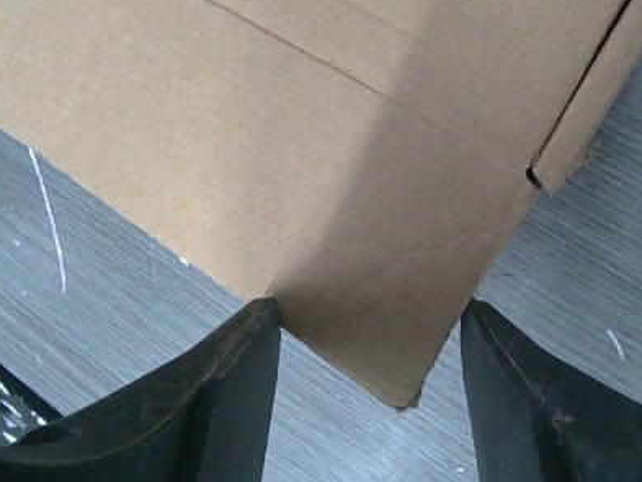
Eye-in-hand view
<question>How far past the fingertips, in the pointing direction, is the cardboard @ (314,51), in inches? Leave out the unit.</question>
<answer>1.0</answer>
